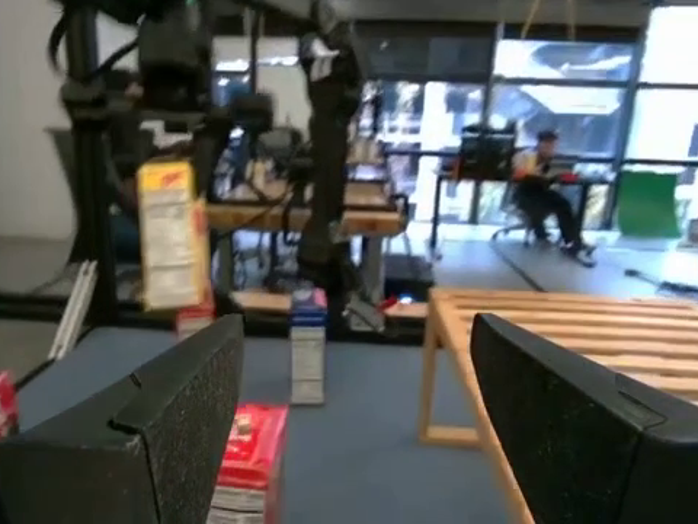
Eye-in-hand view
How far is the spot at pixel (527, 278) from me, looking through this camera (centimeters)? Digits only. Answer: 385.2
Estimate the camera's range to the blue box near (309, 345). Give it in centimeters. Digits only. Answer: 53.1
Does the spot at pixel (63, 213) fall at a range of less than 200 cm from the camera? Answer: Nope
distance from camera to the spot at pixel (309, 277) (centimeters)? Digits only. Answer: 70.2
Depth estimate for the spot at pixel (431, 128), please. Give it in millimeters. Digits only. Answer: 4207
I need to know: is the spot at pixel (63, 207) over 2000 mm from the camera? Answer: Yep
